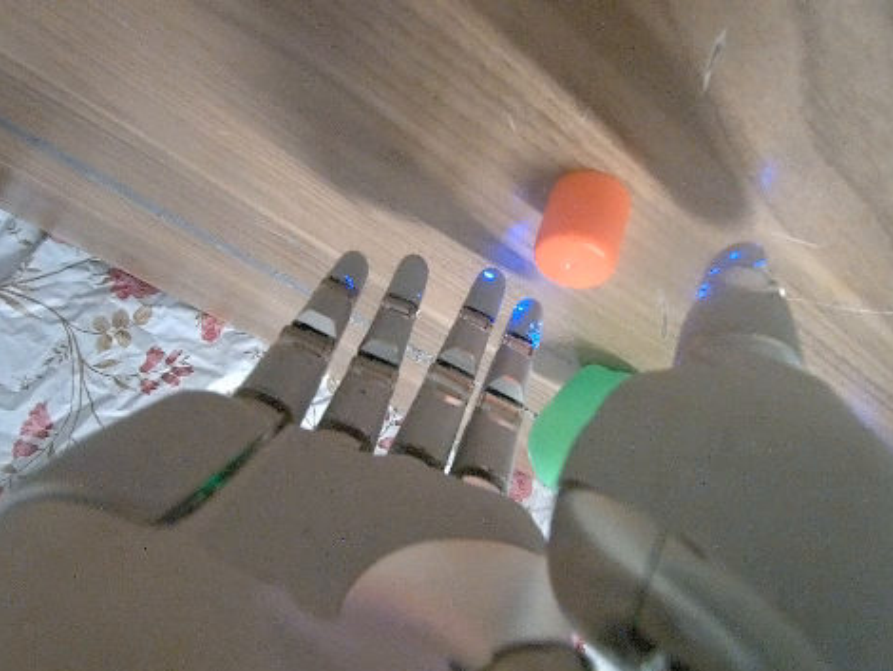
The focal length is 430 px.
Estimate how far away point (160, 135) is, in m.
0.213
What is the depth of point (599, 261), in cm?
13.1
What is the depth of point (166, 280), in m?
0.458
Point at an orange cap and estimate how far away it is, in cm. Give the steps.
Position in the image: (580, 229)
Edge pixels: (541, 217), (623, 241)
Size in the image = √((623 - 541)² + (241 - 217)²) = 85 px
Physical size ≈ 2.6 cm
Distance from the camera = focal length × physical size / size in the image = 430 × 2.6 / 85 = 13.2 cm
